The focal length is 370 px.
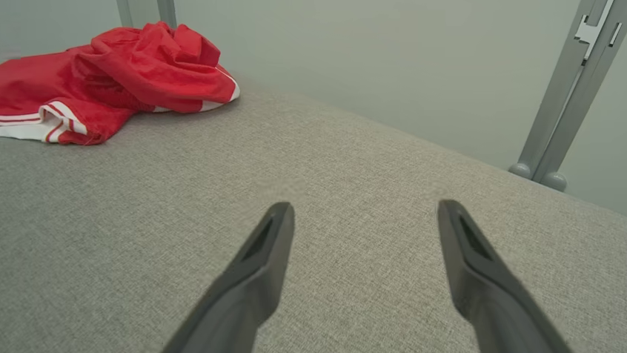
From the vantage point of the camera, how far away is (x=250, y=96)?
1.521 feet

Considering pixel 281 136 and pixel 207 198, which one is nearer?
pixel 207 198

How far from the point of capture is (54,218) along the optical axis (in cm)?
27.0

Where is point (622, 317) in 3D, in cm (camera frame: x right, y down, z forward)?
(19.5, 8.9, 20.6)

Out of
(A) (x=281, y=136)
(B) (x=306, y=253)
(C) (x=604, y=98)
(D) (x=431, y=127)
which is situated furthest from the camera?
(D) (x=431, y=127)

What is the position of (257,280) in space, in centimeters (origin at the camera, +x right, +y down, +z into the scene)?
(-1.2, 2.4, 8.4)

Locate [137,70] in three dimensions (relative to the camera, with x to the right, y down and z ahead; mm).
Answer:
(-169, -102, 372)

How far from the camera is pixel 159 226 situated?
263 millimetres

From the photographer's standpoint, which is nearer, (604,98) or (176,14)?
(604,98)

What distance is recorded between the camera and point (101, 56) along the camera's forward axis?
36.1 cm

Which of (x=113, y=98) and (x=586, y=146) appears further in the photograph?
(x=586, y=146)

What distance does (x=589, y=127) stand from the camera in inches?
20.90

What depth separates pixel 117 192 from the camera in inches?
11.53

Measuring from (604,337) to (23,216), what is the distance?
387mm

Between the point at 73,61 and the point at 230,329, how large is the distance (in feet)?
1.304

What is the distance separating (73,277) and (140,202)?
0.232 ft

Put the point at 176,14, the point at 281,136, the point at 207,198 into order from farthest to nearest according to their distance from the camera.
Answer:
the point at 176,14 > the point at 281,136 > the point at 207,198

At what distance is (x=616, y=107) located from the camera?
49.8 centimetres

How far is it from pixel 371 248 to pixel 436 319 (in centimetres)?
6.3

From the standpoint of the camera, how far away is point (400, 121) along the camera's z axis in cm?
72.2

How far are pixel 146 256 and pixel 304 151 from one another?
16.5cm

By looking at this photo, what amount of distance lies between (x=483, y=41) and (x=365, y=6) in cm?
22.5

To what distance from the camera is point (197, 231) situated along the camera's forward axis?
0.847ft
